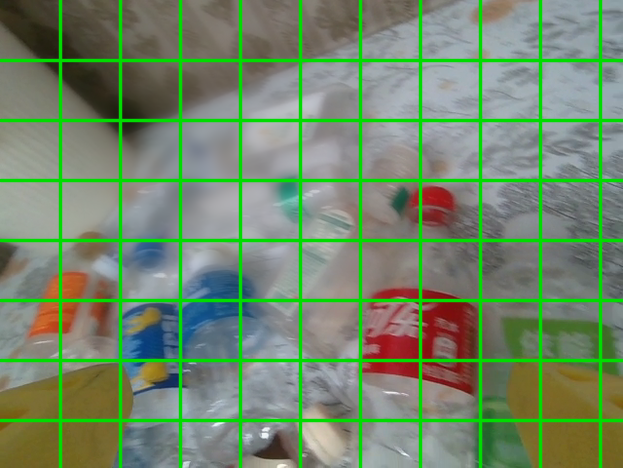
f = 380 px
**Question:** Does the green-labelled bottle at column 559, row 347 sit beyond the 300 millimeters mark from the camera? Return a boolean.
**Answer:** False

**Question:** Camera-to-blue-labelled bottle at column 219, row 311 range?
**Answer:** 261 millimeters.

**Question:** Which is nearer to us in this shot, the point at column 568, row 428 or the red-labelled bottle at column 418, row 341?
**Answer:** The point at column 568, row 428.

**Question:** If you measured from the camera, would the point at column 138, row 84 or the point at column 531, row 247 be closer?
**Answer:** The point at column 531, row 247.

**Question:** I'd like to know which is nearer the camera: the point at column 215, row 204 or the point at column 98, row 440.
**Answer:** The point at column 98, row 440.

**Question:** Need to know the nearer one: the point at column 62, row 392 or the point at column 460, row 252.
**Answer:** The point at column 62, row 392.

